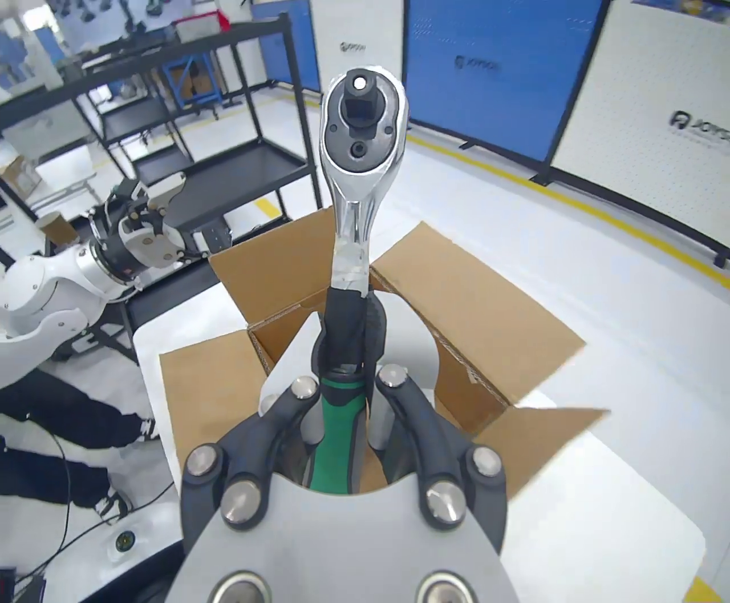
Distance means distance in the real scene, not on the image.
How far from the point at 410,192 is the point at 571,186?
1145 mm

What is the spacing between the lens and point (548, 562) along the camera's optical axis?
32.9 centimetres

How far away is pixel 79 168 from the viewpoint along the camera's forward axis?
4.489ft

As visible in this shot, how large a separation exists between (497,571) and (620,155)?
2373 millimetres

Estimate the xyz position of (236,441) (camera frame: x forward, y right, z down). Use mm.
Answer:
(74, -33, 40)

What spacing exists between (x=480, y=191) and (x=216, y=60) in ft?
10.51

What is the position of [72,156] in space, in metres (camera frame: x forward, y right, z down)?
(1.494, -1.701, -0.839)

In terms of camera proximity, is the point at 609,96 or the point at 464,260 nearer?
the point at 464,260

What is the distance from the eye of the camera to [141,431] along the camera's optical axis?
3.508ft

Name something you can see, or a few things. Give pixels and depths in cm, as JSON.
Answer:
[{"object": "box", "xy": [473, 325], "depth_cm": 37.0}]

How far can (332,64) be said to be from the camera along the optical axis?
2926 mm

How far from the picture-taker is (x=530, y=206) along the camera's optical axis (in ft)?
5.83

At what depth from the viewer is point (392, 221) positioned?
5.931 feet

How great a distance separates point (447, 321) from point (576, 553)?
35.3 cm

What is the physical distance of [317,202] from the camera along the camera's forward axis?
1003 mm

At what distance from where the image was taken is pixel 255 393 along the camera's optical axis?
0.35 meters

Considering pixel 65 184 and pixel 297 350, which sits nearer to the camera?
pixel 297 350
